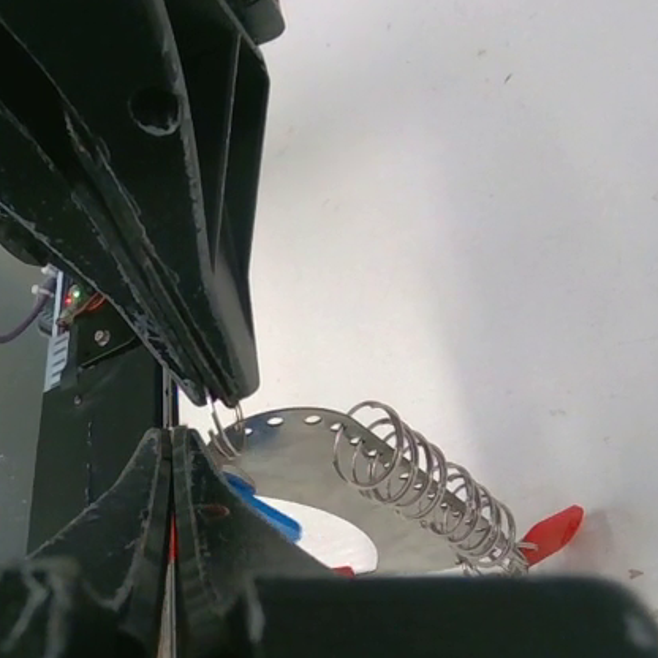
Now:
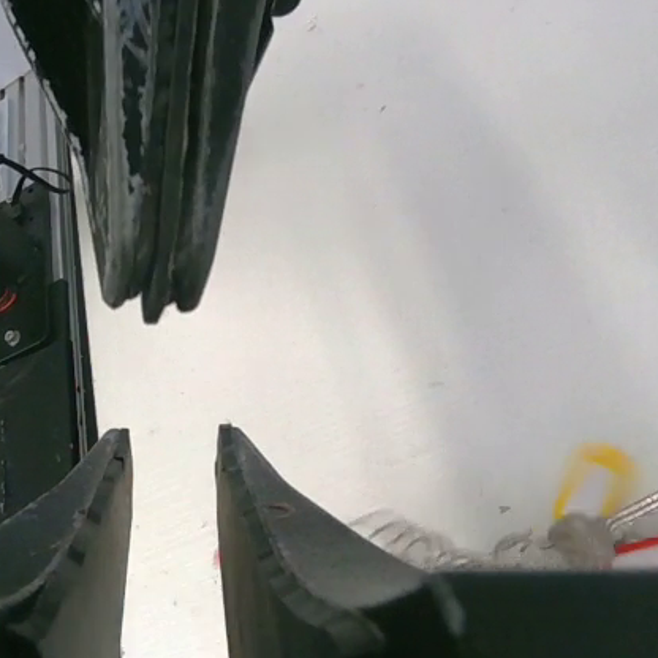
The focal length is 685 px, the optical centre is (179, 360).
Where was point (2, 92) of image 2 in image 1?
hidden
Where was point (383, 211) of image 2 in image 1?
[501, 201]
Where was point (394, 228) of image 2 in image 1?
[513, 221]
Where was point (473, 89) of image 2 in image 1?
[622, 48]
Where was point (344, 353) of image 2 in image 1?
[445, 369]
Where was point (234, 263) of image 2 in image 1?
[329, 261]
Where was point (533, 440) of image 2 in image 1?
out of view
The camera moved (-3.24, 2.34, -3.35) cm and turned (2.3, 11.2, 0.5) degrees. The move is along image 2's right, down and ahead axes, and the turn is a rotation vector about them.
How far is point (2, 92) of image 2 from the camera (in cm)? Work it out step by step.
Same point in image 1: hidden, so can't triangulate
Depth by eye ≈ 81.2 cm
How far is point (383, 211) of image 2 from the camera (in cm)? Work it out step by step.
Same point in image 1: (501, 201)
Lens distortion: small
Corrected for the turn = (501, 201) rotated by (-2.3, -11.2, -0.5) degrees = (346, 237)
Disparity in x = 346 - 383 = -37 px
Pixels from centre = 346 - 179 = 167 px
Depth = (focal length * move right - pixels from centre * move ahead) / disparity = (685 * (-3.24) - 167 * (-3.35)) / (-37) = (-2219.4 - (-559.45)) / (-37) = -1659.95 / (-37) = 44.9 cm
